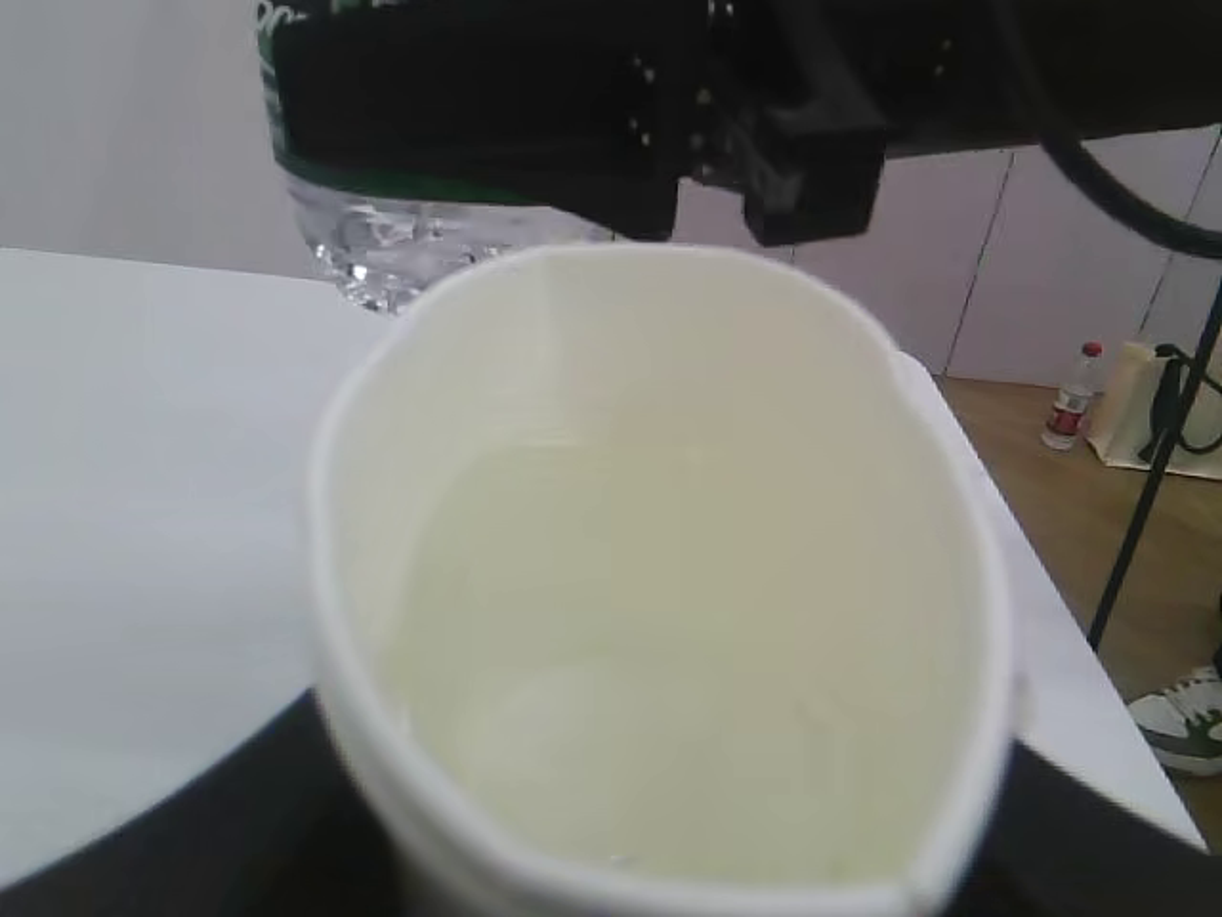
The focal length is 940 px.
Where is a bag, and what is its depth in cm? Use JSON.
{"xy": [1131, 425], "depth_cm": 177.3}
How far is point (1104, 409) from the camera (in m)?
1.836
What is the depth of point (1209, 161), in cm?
178.7
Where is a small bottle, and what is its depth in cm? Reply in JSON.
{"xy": [1062, 428], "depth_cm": 186.0}
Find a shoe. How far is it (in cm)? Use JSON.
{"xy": [1177, 717], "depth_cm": 110.9}
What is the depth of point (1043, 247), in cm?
188.5
